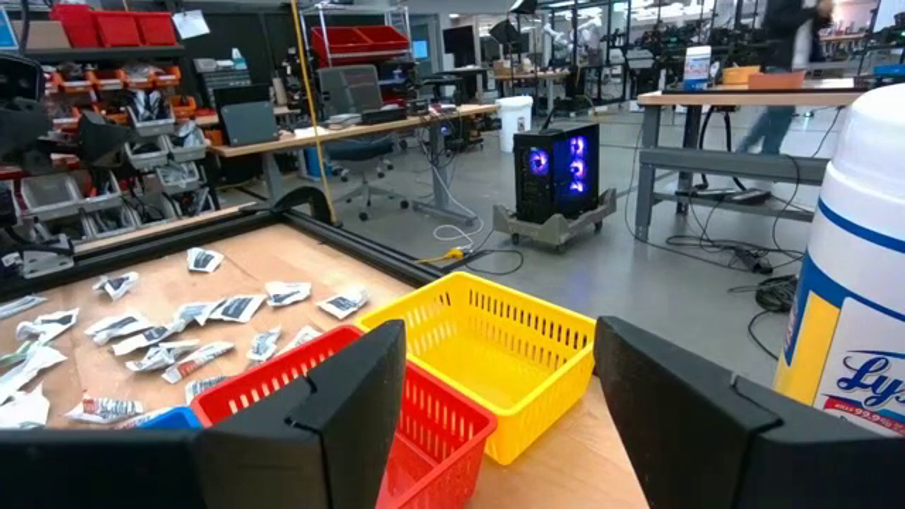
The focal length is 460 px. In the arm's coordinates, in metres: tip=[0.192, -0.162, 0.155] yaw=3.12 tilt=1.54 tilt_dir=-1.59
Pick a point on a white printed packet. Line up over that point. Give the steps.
White printed packet: at (215, 348)
Spot straight below the gripper: below the image
Error right in the image: about -0.245 m
Error up in the image: about 0.260 m
Image right, in the arm's axes = (cos(yaw), sin(yaw)) = (cos(3.12), sin(3.12)) = (-1.000, 0.022)
Image up, in the arm's axes = (-sin(yaw), cos(yaw)) = (-0.022, -1.000)
Move = error right * image right + error up * image up = -0.245 * (-1.000, 0.022) + 0.260 * (-0.022, -1.000) = (0.239, -0.265) m
New position = tip + move = (0.192, -0.162) + (0.239, -0.265) = (0.431, -0.427) m
Length of the move = sqrt(0.239^2 + (-0.265)^2) = 0.357 m
Lined up already (within 0.02 m)? 0.357 >= 0.02, so no
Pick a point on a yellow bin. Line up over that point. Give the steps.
Yellow bin: at (498, 341)
Spot straight below the gripper: below the image
Error right in the image: about 0.013 m
Error up in the image: about 0.227 m
Image right, in the arm's axes = (cos(yaw), sin(yaw)) = (cos(3.12), sin(3.12)) = (-1.000, 0.022)
Image up, in the arm's axes = (-sin(yaw), cos(yaw)) = (-0.022, -1.000)
Move = error right * image right + error up * image up = 0.013 * (-1.000, 0.022) + 0.227 * (-0.022, -1.000) = (-0.018, -0.227) m
New position = tip + move = (0.192, -0.162) + (-0.018, -0.227) = (0.174, -0.389) m
Length of the move = sqrt((-0.018)^2 + (-0.227)^2) = 0.228 m
Lined up already (within 0.02 m)? 0.228 >= 0.02, so no
